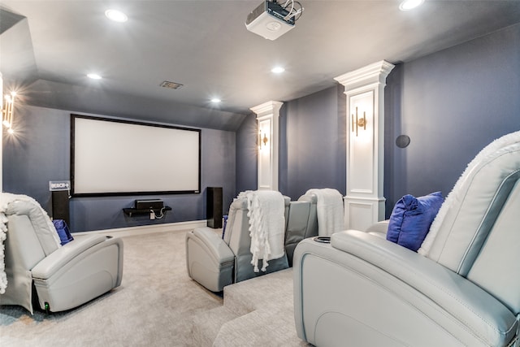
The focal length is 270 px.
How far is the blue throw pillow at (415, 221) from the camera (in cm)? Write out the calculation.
Edges: (439, 191), (410, 249)
True size ≈ 29.0 cm
Size in pixels = √((439 - 410)² + (249 - 191)²) = 65 px
Distance from the camera = focal length · true size / size in pixels = 270 · 29.0 / 65 = 120.5 cm
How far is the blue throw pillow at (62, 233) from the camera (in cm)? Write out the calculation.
Edges: (58, 219), (67, 243)
True size ≈ 22.3 cm
Size in pixels = √((67 - 58)² + (243 - 219)²) = 26 px
Distance from the camera = focal length · true size / size in pixels = 270 · 22.3 / 26 = 231.6 cm
